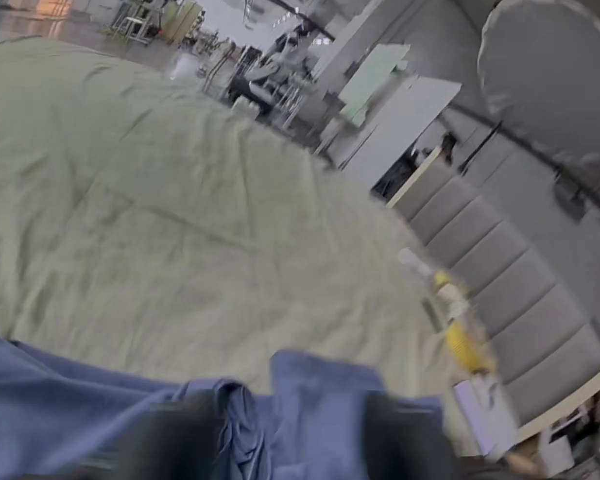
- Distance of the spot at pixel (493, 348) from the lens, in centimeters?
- Around 71.7 cm
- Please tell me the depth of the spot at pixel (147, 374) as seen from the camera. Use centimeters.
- Around 15.4 cm
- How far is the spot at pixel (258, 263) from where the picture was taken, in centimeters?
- Around 32.9 cm
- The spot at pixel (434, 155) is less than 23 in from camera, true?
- No
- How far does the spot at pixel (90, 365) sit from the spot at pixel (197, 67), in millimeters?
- Around 5865 mm
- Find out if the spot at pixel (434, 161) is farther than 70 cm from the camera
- Yes
